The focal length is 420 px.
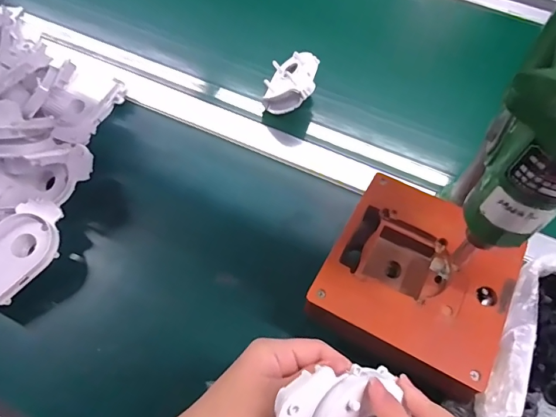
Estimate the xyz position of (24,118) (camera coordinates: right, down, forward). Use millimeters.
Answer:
(-249, -88, 426)

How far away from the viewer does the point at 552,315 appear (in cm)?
37.9

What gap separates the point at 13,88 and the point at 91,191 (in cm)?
12.4

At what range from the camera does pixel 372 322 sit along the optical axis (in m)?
0.340

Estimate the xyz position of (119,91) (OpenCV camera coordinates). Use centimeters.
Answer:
(-18.7, -13.9, 51.1)

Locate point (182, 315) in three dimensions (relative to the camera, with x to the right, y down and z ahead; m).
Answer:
(-0.096, 0.108, 0.425)

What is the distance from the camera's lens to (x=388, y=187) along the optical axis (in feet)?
1.308

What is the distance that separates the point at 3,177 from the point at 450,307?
1.446ft

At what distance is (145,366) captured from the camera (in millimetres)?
400

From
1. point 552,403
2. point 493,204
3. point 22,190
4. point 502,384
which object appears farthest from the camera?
point 22,190

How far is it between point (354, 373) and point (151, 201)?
0.319 m

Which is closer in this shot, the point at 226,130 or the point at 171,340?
the point at 171,340

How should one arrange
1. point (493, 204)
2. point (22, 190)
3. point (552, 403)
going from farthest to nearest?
point (22, 190)
point (552, 403)
point (493, 204)

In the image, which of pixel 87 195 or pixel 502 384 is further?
pixel 87 195

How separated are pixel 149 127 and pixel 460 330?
1.371 feet

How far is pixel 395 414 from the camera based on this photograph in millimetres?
219

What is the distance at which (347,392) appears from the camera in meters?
0.229

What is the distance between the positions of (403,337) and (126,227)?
305mm

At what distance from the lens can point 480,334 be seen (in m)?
0.327

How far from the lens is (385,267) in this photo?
39.4 centimetres

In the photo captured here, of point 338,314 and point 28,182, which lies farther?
point 28,182

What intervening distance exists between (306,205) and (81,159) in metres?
0.247

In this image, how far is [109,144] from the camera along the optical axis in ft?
1.714
